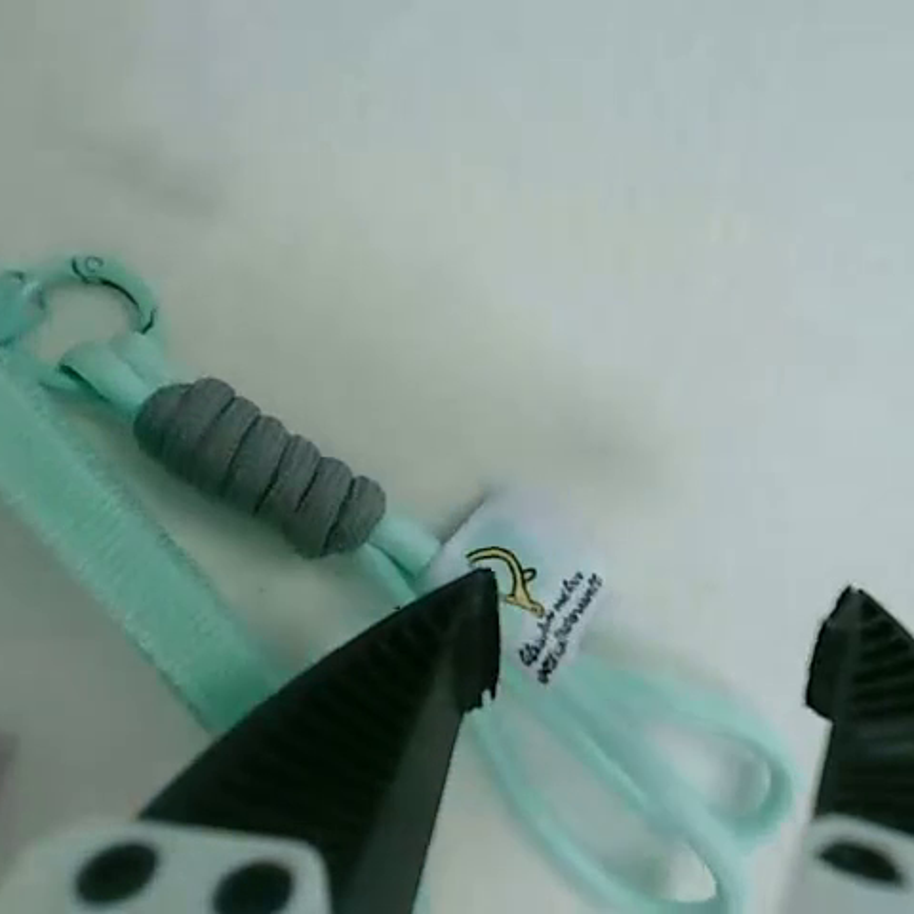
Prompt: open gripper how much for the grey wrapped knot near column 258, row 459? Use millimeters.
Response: 17 mm.

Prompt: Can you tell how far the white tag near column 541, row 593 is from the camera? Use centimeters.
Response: 16.7 cm.

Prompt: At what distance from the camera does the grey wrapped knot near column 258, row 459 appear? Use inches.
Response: 6.1 in.

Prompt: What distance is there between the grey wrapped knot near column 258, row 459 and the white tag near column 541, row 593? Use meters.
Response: 0.059 m.

